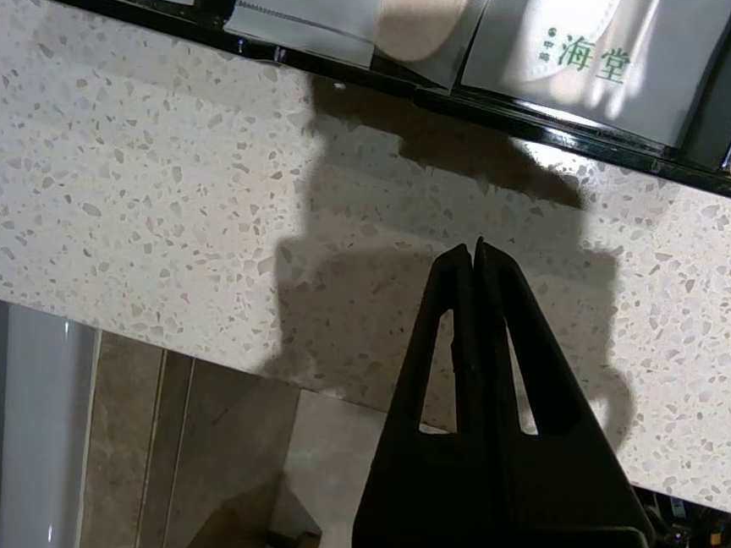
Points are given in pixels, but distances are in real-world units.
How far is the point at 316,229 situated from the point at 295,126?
3.4 centimetres

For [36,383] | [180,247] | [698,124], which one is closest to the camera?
[698,124]

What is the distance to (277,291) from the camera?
0.200m

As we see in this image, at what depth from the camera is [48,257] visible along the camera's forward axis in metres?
0.215

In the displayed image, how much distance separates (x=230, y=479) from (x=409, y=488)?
0.830m

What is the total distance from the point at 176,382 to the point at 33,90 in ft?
1.294

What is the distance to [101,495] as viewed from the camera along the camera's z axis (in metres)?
0.563

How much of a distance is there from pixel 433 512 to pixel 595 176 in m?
0.134

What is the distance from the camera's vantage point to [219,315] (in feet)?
0.678

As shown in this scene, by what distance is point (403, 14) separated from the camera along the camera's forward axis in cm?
16.9

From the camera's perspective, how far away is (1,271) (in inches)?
8.68

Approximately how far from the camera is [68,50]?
0.194m

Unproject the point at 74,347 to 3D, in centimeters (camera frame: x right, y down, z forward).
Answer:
(-24.9, 6.4, 50.1)

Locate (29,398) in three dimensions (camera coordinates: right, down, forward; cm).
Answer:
(-29.6, 11.1, 51.6)

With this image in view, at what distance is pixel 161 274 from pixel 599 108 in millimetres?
160

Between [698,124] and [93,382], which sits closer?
[698,124]

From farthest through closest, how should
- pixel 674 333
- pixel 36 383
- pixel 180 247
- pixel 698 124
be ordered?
pixel 36 383 → pixel 180 247 → pixel 674 333 → pixel 698 124

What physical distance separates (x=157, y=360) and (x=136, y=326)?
1.034 feet

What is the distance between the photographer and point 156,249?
0.674ft

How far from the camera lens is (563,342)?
18.3cm

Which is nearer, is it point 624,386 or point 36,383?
point 624,386

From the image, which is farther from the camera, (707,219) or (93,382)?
(93,382)

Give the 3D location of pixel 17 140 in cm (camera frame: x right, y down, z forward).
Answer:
(-12.0, -4.6, 20.6)
